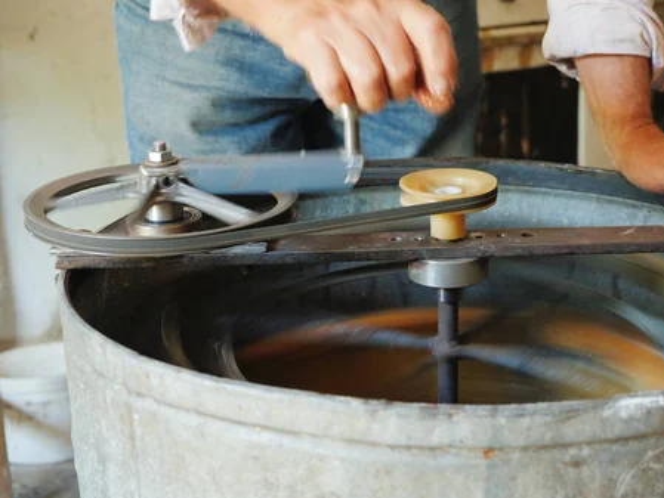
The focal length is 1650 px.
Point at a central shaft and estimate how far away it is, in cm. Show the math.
Pixel: (447, 346)
Endpoints: (447, 288), (447, 402)
Span in the image = 402 − 288 = 114 px
Physical span ≈ 8.5 cm
Distance from the camera = focal length × physical span ÷ span in the image = 1650 × 8.5 ÷ 114 = 123.0 cm
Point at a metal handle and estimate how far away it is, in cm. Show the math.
Pixel: (284, 167)
Endpoints: (188, 181), (361, 155)
Span in the image = √((361 − 188)² + (181 − 155)²) = 175 px
Physical span ≈ 12.4 cm
Distance from the camera = focal length × physical span ÷ span in the image = 1650 × 12.4 ÷ 175 = 116.9 cm
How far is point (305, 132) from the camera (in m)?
1.60
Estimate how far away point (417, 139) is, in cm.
156.9
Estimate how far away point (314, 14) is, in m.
1.11
